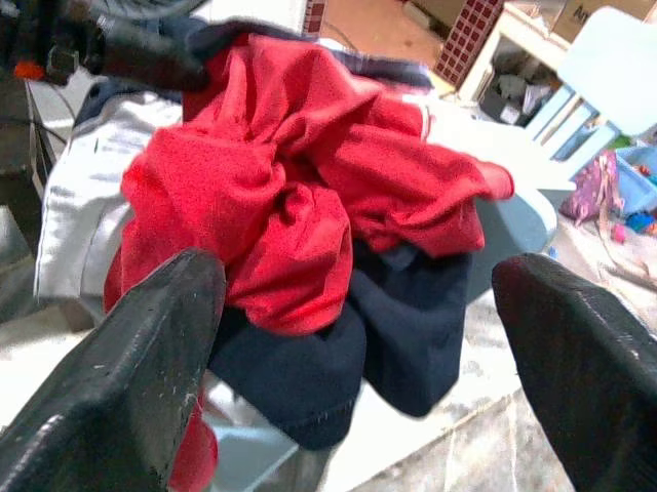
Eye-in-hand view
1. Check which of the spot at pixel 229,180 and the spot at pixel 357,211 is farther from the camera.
spot at pixel 357,211
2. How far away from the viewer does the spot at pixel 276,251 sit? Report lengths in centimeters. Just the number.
19.6
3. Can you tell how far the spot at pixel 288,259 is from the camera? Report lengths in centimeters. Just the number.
19.4
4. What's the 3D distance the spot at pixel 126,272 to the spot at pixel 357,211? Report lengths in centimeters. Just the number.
13.0
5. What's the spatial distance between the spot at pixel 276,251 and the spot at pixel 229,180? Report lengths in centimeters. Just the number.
3.9
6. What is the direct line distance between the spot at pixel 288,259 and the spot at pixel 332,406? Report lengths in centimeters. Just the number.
8.7
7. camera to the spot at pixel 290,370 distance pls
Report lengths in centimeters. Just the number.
21.8
